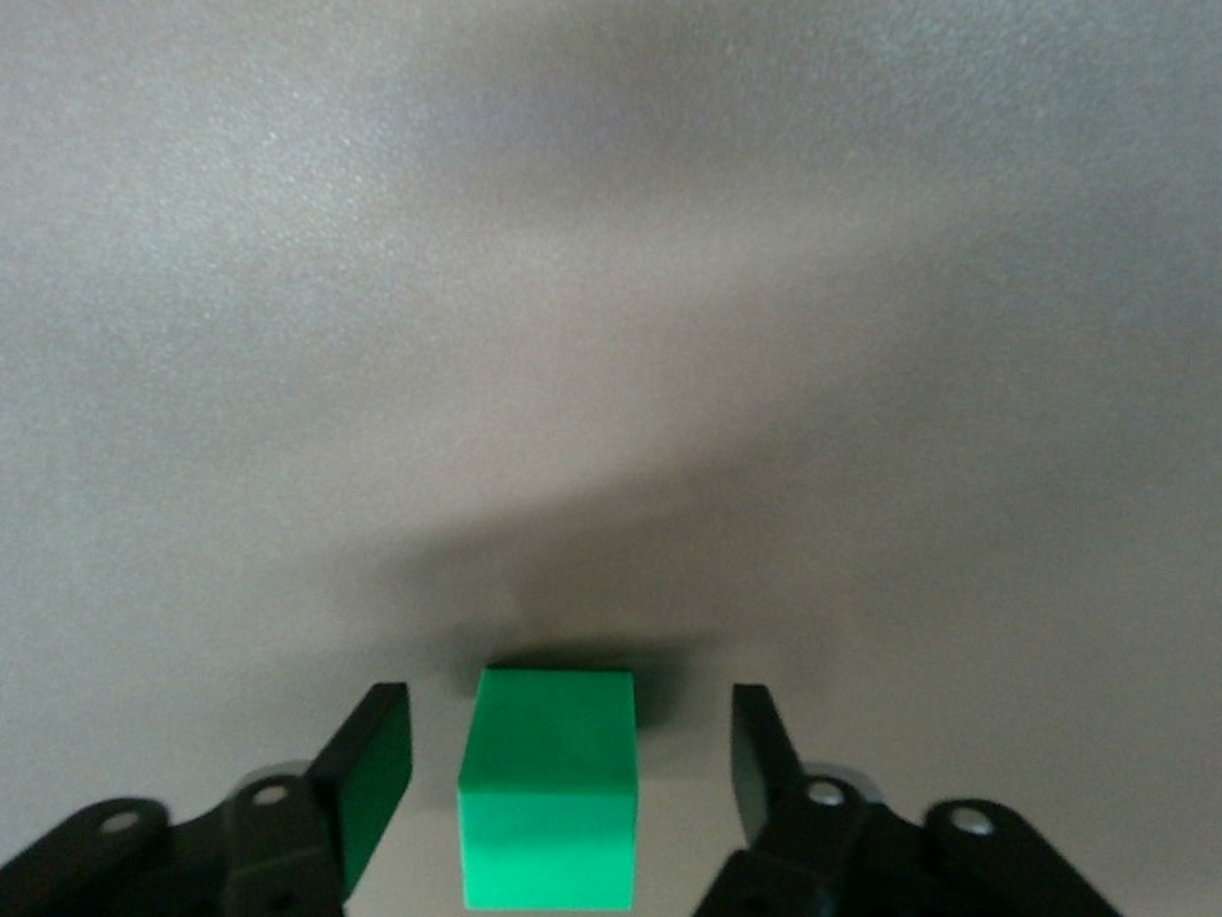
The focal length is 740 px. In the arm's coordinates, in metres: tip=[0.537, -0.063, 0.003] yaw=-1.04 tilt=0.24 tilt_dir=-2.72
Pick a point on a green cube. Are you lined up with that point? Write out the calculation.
Green cube: at (548, 765)
Going straight down, the gripper lands at: (570, 746)
Gap right in the image ≈ -0.003 m
Gap up in the image ≈ 0.007 m, after correcting for the viewing angle (in raw pixels, the point is below the landing spot)
Image right, in the arm's axes = (cos(yaw), sin(yaw)) = (cos(-1.04), sin(-1.04)) = (0.506, -0.862)
Image up, in the arm's axes = (-sin(yaw), cos(yaw)) = (0.862, 0.506)
Move = gap right × image right + gap up × image up = -0.003 × (0.506, -0.862) + 0.007 × (0.862, 0.506) = (0.005, 0.006) m
Target = tip + move = (0.537, -0.063) + (0.005, 0.006) = (0.542, -0.057) m
Length of the move = √(0.005² + 0.006²) = 0.008 m
Lined up (within 0.02 m)? 0.008 < 0.02, so yes
